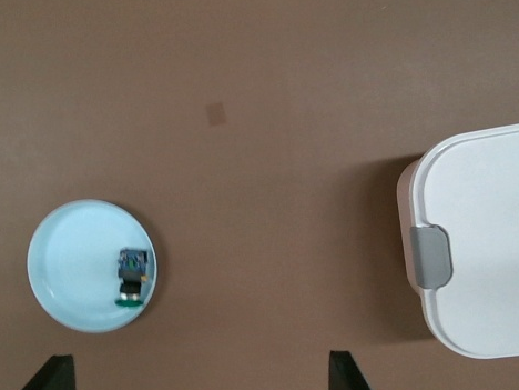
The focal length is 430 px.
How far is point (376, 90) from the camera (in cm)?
57.8
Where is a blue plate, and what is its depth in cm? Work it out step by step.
Position in the image: (77, 245)
Edge pixels: (92, 200), (92, 331)
Size in pixels = 331 - 200 = 131 px
True size ~ 18.6 cm
Depth = focal length * true size / size in pixels = 430 * 18.6 / 131 = 61.1 cm
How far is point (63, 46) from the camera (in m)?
0.598
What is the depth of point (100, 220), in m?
0.609
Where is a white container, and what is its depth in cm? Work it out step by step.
Position in the image: (490, 202)
Edge pixels: (490, 130), (490, 357)
Size in pixels = 357 - 130 = 227 px
True size ~ 23.5 cm
Depth = focal length * true size / size in pixels = 430 * 23.5 / 227 = 44.5 cm
